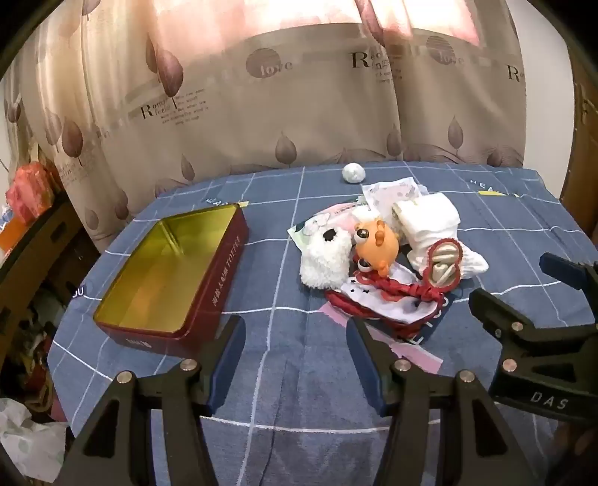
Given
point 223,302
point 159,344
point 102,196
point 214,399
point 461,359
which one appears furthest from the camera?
point 102,196

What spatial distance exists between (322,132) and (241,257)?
356 mm

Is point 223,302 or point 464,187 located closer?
point 223,302

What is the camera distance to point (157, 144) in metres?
0.50

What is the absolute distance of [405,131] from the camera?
44.3 centimetres

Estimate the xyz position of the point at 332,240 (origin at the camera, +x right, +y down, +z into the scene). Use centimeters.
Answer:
(3.8, -1.7, 23.0)

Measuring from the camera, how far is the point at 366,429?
0.427 feet

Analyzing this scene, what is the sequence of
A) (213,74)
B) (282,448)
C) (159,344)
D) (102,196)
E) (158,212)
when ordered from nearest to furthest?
(282,448), (159,344), (213,74), (158,212), (102,196)

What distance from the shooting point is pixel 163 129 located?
0.47 metres

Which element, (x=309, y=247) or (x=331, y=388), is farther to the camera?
(x=309, y=247)

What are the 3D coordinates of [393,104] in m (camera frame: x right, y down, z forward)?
(0.212, -0.326, 0.378)

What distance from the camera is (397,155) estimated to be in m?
0.49

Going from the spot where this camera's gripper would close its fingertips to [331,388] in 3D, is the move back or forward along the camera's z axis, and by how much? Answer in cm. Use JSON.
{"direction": "forward", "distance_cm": 3.4}

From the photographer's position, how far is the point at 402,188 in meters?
0.28

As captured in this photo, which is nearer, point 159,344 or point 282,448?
point 282,448

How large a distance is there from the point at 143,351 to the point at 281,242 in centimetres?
24.3

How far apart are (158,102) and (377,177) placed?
1.884 feet

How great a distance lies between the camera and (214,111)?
44.1 cm

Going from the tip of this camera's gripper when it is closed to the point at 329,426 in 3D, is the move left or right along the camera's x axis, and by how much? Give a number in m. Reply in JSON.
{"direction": "right", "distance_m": 0.027}

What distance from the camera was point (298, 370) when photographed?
7.10 inches

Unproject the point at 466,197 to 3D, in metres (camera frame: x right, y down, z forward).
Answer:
(0.336, -0.118, 0.346)

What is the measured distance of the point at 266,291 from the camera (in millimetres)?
263

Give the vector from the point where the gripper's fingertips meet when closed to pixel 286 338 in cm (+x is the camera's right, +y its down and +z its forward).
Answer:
(-0.8, 4.2, 7.9)

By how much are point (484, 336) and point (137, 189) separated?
0.87 meters

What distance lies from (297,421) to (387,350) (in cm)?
11.6

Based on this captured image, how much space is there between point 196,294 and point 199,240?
0.19 metres

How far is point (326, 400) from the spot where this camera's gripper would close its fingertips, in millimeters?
87
